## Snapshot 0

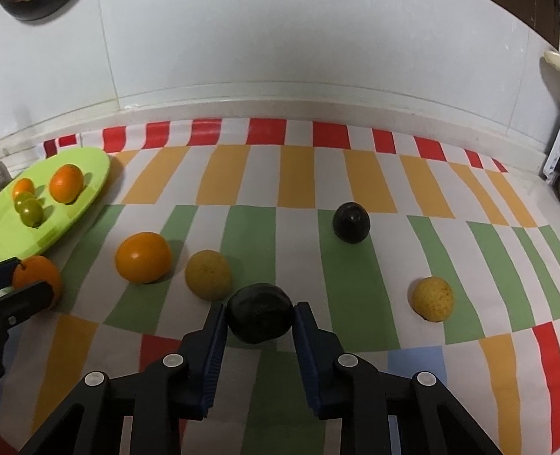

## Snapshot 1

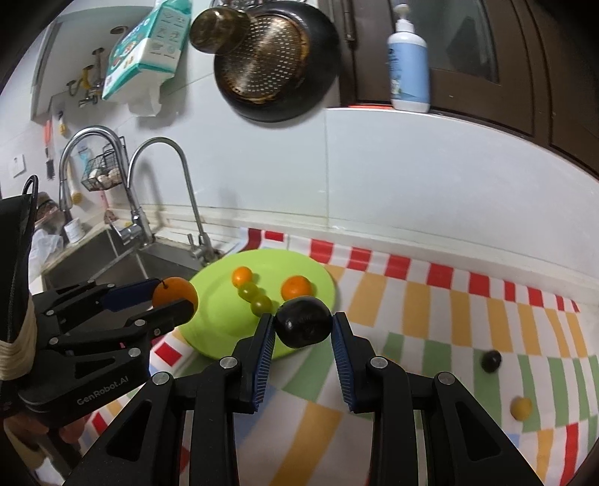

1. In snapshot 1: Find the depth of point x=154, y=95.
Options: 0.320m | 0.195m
0.320m
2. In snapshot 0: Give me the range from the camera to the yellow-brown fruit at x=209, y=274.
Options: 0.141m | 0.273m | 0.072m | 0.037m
0.141m
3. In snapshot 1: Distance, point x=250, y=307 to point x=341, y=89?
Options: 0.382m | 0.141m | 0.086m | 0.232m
0.382m
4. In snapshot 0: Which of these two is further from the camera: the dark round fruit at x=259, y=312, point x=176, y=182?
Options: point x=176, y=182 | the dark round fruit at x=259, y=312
point x=176, y=182
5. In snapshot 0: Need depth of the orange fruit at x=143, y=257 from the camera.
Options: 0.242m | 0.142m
0.142m
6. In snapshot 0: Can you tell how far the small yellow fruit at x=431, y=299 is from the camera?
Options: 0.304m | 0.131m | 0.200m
0.131m
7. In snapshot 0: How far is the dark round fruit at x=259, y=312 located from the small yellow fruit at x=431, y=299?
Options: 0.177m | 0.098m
0.098m
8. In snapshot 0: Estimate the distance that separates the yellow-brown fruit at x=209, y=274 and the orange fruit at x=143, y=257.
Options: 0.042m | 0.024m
0.042m
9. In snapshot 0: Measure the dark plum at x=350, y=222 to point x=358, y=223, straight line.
0.005m
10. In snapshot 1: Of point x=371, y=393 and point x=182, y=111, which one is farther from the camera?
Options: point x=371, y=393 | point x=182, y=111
point x=182, y=111
